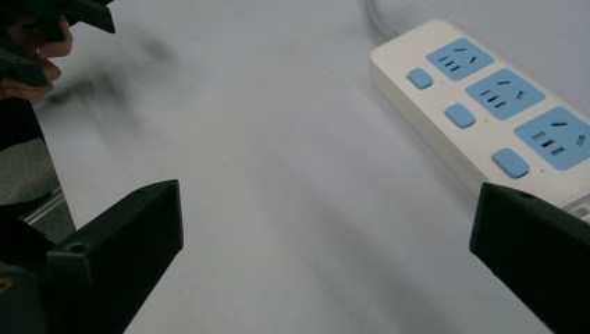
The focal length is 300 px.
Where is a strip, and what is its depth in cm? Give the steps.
Position in the image: (486, 116)
Edge pixels: (455, 173), (524, 74)
Size in pixels = sqrt((524 - 455)^2 + (173 - 74)^2) = 121 px
Real size: about 8.0 cm
Depth = focal length * real size / size in pixels = 300 * 8.0 / 121 = 19.8 cm
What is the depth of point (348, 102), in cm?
25.9
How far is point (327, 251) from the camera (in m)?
0.201
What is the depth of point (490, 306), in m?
0.163
